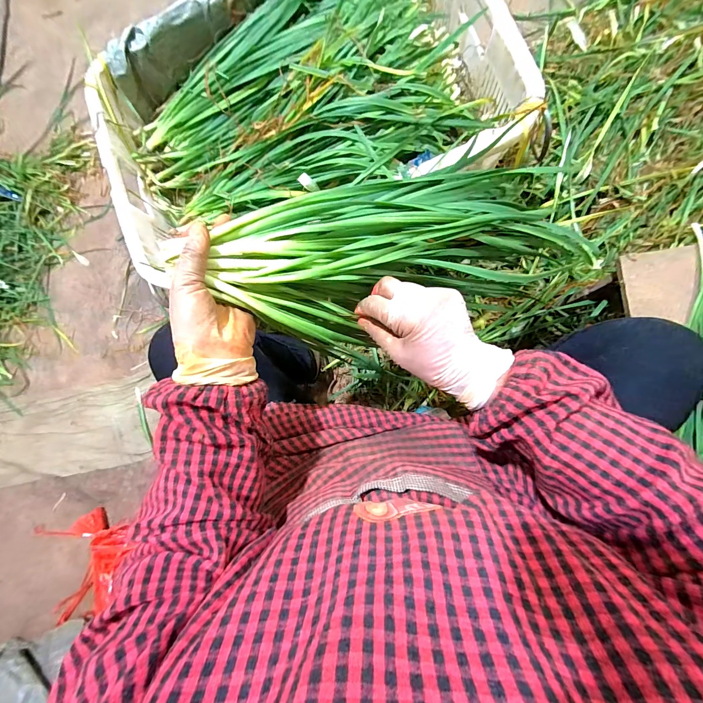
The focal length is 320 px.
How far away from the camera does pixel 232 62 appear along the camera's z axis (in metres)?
0.563

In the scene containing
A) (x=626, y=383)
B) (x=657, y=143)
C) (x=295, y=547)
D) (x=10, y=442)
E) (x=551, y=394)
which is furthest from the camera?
(x=10, y=442)

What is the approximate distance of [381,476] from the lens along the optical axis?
1.075 feet

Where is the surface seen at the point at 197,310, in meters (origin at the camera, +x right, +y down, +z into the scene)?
(-0.130, -0.034, 0.270)

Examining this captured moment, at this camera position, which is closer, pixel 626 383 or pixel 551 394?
pixel 551 394

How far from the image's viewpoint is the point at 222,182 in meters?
0.586

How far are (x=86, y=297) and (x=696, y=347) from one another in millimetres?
1380

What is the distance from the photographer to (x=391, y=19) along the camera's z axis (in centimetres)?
48.0

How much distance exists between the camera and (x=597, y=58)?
28.36 inches

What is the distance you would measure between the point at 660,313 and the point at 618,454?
1.196ft

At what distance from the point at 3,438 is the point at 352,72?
4.514ft

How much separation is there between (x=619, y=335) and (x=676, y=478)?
0.203 metres

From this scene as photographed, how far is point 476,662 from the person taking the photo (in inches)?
5.63

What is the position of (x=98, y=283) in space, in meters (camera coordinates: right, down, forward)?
(-0.787, -0.212, 0.993)

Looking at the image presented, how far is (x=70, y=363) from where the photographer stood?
0.972 metres

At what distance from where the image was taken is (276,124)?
1.766 ft

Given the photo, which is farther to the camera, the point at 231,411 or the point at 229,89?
the point at 229,89

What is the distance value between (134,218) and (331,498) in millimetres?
572

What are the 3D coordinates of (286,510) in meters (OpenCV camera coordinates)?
(-0.072, 0.175, 0.351)

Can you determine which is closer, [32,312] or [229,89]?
[229,89]

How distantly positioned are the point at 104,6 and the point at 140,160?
1.026 m

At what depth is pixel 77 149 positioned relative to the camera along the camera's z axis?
107.5 cm

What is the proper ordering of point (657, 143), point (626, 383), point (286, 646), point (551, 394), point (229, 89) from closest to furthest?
point (286, 646)
point (551, 394)
point (626, 383)
point (229, 89)
point (657, 143)
